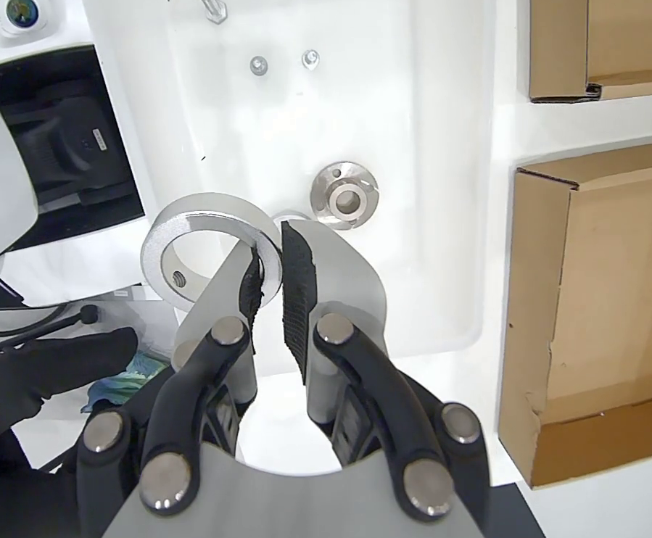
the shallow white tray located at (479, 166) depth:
11.3 inches.
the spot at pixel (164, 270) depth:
5.2 inches.
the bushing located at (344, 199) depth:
10.8 inches.
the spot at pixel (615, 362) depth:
15.7 inches.
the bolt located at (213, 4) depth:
8.0 inches.
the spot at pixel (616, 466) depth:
14.7 inches.
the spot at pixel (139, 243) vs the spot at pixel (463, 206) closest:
The spot at pixel (463, 206).
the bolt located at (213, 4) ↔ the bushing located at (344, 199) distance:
6.3 inches.
